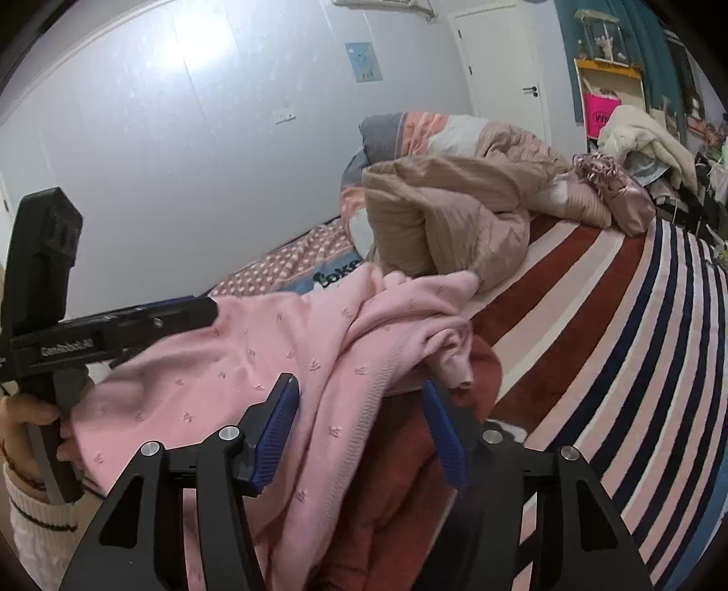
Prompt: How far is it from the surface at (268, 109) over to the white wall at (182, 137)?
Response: 2.1ft

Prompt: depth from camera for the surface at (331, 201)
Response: 6.9ft

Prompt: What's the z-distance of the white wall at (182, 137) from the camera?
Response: 4.3ft

